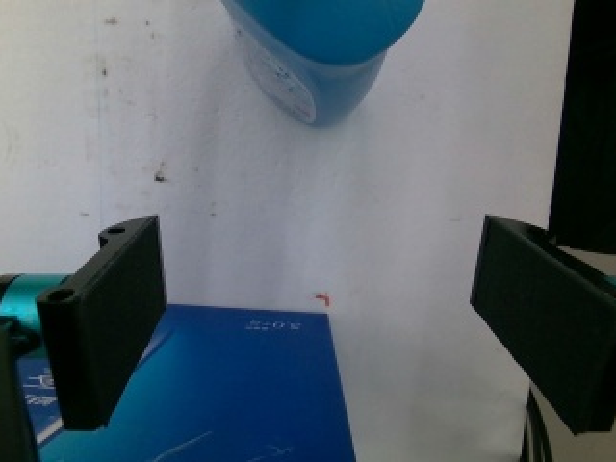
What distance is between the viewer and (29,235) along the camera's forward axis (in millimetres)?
275

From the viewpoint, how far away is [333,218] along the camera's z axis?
0.914 feet

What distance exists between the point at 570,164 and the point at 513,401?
23.6cm

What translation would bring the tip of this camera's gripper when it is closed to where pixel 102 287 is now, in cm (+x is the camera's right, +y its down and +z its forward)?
(-4.0, 0.3, -4.0)

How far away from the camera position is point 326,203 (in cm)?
27.7

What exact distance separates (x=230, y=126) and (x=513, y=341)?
21.9cm

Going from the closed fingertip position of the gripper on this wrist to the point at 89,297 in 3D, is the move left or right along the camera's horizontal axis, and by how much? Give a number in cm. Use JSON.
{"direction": "left", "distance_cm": 4.0}

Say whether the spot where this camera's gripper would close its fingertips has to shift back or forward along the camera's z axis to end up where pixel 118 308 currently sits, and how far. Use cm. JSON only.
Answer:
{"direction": "back", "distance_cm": 3.4}

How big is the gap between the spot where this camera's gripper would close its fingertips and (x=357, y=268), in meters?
0.173

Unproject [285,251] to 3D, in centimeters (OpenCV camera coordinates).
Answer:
(-1.5, 1.4, 28.1)

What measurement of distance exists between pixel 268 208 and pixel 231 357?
10.4cm

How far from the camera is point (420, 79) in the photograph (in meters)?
0.268

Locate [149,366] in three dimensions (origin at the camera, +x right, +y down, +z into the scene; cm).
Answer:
(-7.6, 6.5, 19.5)

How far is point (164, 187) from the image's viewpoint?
0.273 m

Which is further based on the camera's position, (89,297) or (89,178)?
(89,178)

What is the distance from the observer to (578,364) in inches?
3.02

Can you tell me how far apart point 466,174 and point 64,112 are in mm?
267

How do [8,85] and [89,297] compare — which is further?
[8,85]

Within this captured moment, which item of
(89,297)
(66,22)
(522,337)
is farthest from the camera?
(66,22)

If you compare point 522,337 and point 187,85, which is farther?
point 187,85

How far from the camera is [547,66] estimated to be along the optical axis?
0.881 feet

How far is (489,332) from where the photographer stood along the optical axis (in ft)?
0.955

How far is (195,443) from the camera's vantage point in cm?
14.3

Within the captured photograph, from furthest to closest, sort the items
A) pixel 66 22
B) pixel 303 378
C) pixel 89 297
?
pixel 66 22
pixel 303 378
pixel 89 297

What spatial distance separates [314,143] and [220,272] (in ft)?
0.350

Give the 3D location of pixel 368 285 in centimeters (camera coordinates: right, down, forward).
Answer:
(4.0, 3.7, 28.5)

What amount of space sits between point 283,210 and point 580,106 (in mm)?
307
